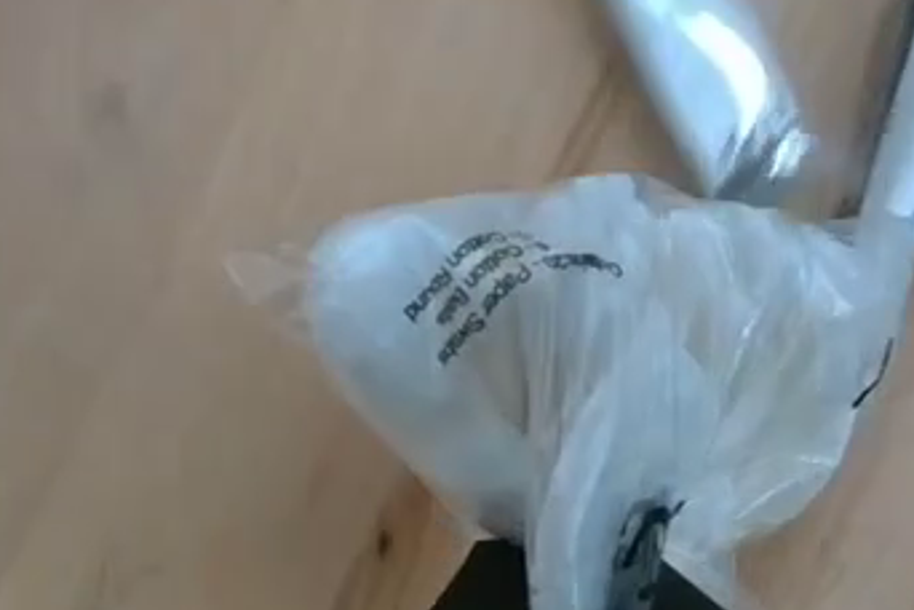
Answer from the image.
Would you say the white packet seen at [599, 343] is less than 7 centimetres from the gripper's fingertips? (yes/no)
Yes
